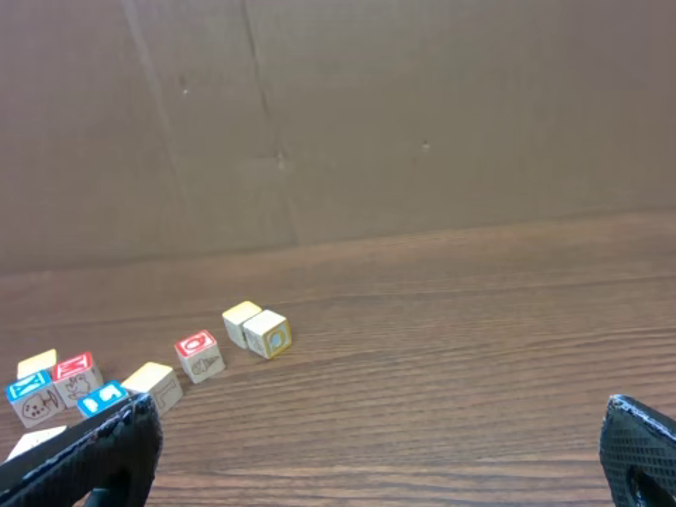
For alignment with the white block at <199, 347>, is a left correction of the hand required?

Yes.

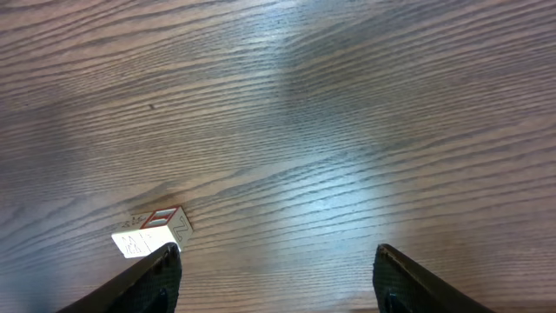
For alignment with the white block, is a left correction of the hand required?

Yes.

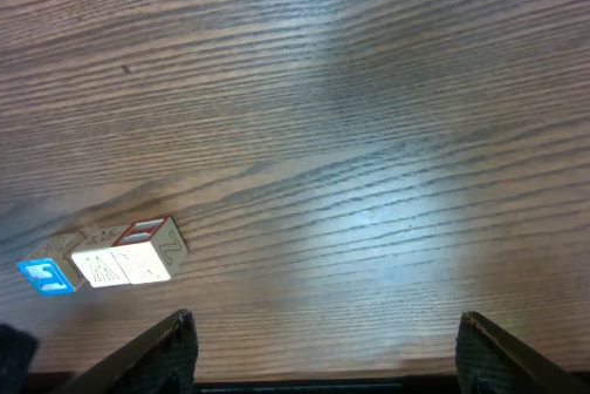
For alignment with the blue-faced block, is a left correction of the hand required?

Yes.

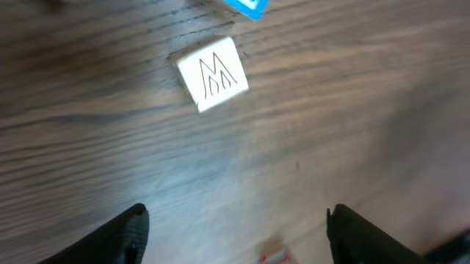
For alignment with the white block at <208, 64>, is a left correction of the hand required?

Yes.

